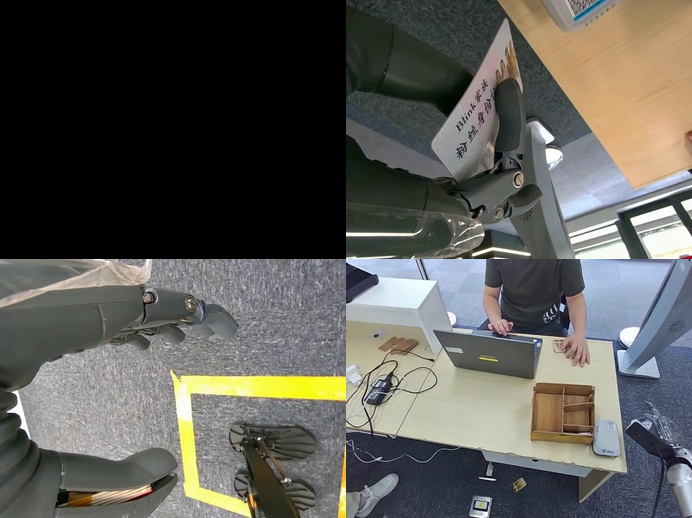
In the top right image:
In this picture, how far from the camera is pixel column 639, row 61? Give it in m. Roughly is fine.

About 0.25 m.

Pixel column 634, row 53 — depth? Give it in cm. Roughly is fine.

About 24 cm from the camera.

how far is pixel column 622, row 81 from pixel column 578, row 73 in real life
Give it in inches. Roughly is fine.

It's about 2 in.

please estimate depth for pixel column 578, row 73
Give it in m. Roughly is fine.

Roughly 0.25 m.

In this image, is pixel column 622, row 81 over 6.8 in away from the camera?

Yep.

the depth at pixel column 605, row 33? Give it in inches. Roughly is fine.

Maybe 9 in.

